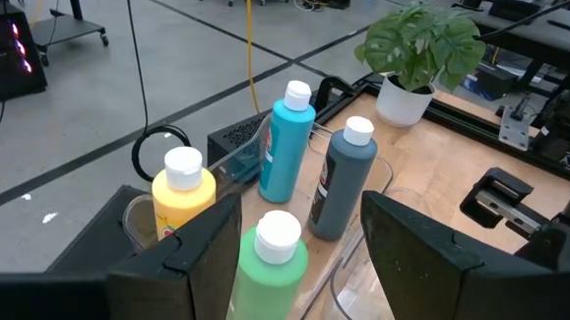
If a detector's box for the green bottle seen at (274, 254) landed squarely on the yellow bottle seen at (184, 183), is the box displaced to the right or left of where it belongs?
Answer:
left
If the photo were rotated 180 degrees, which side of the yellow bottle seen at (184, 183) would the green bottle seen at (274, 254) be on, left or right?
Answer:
left
